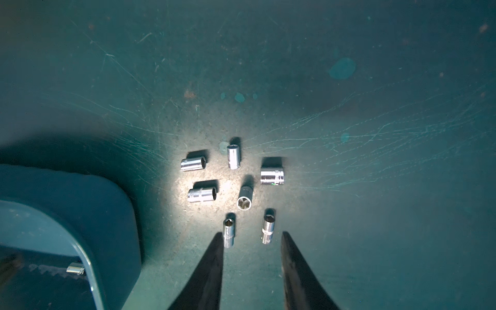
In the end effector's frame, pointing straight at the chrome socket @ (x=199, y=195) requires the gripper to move down.
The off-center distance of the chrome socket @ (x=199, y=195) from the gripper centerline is 2 inches to the left.
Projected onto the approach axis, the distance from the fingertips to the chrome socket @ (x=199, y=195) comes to 3 inches.
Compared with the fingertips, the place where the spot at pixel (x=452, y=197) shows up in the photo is higher.
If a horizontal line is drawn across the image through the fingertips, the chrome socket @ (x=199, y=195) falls above it.
